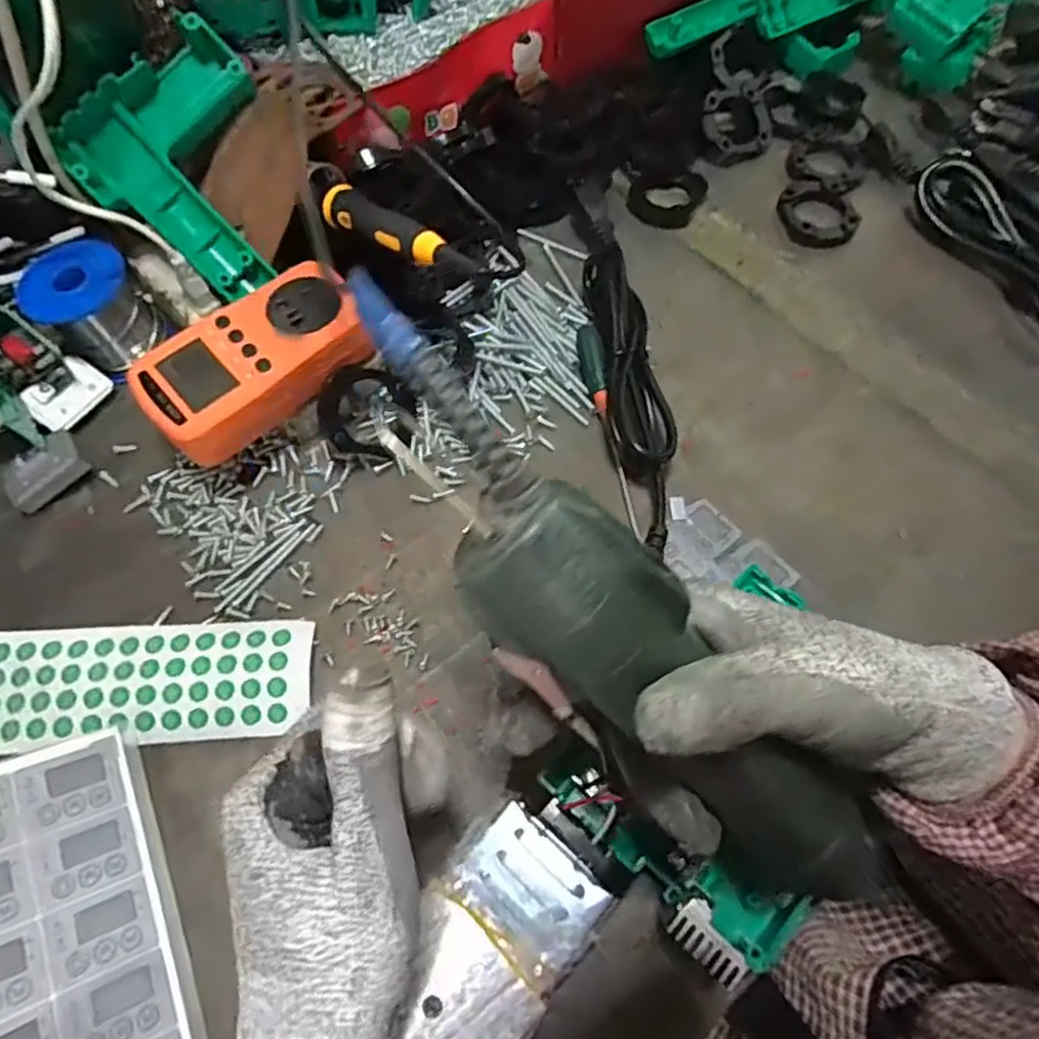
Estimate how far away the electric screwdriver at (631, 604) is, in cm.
22.1
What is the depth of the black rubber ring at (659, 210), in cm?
50.8
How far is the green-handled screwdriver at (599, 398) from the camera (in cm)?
40.8
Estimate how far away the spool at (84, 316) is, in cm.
43.4
